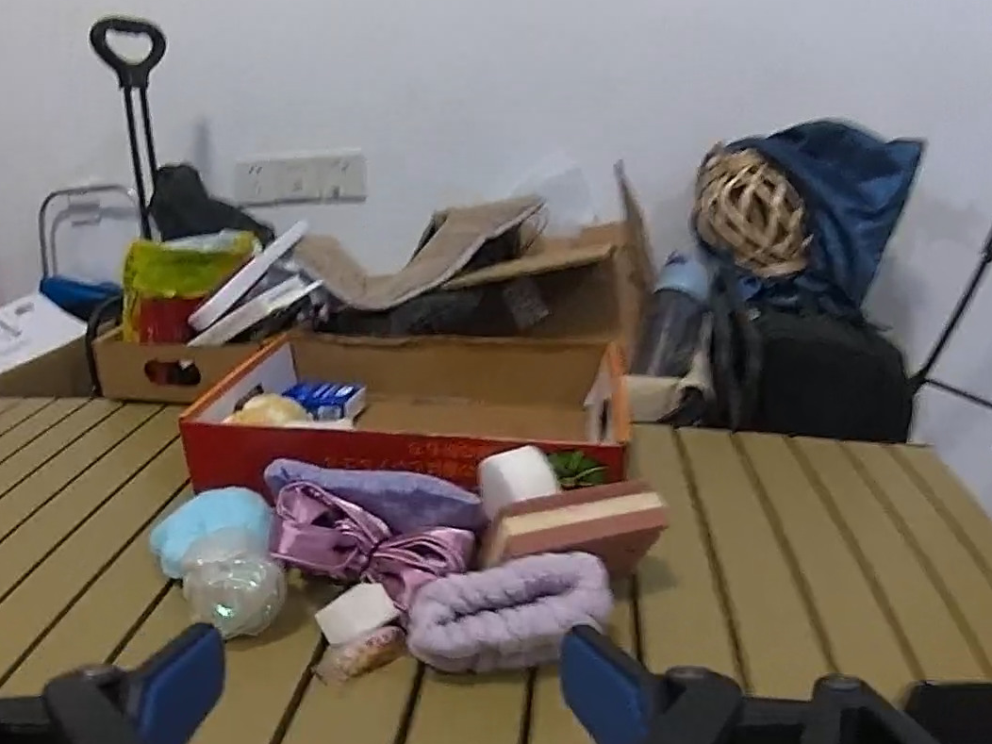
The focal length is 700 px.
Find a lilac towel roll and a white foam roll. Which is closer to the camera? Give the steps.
Lilac towel roll: at (508, 605), depth ≈ 33.7 cm
White foam roll: at (513, 477), depth ≈ 40.2 cm
Compare the depths: 33.7 < 40.2
Closer to the camera: lilac towel roll
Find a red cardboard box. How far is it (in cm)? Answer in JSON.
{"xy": [391, 450], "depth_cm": 46.7}
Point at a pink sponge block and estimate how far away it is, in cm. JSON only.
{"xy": [580, 531], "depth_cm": 35.8}
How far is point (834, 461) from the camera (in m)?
0.540
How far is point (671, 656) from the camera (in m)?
0.352
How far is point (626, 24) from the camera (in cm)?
91.5
